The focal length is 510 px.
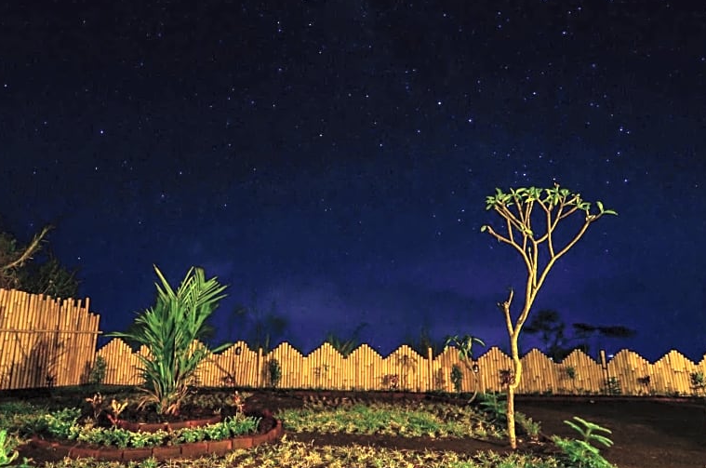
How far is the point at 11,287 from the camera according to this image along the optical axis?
1485 cm

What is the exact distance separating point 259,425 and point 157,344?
164cm

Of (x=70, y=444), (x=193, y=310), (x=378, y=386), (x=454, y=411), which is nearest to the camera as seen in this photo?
(x=70, y=444)

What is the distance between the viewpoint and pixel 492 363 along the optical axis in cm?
1476

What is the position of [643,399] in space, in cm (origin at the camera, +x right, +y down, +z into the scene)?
(768, 440, 1365)

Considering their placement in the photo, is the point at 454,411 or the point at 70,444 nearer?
the point at 70,444

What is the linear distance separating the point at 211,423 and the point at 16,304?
7044 millimetres

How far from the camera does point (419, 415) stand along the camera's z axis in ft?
28.2

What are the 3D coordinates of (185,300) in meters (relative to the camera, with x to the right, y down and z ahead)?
(-2.19, 0.87, 6.59)

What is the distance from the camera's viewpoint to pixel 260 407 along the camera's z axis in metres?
8.49

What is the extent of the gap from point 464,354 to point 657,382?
270 inches

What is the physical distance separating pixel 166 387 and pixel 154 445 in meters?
1.19

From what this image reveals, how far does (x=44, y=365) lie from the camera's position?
36.5 ft

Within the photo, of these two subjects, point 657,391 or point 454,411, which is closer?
point 454,411

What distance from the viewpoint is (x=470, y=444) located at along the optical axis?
20.9 ft

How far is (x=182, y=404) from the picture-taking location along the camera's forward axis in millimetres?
6812

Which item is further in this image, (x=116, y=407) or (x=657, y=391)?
(x=657, y=391)

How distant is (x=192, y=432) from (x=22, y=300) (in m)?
7.42

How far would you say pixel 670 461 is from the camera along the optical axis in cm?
612

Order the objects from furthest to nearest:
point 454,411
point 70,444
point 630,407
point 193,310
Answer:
point 630,407 > point 454,411 > point 193,310 > point 70,444

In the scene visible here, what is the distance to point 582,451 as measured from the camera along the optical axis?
534 cm

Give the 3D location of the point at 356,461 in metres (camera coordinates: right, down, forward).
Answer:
(0.04, 2.31, 5.10)

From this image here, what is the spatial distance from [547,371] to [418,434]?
31.3 ft
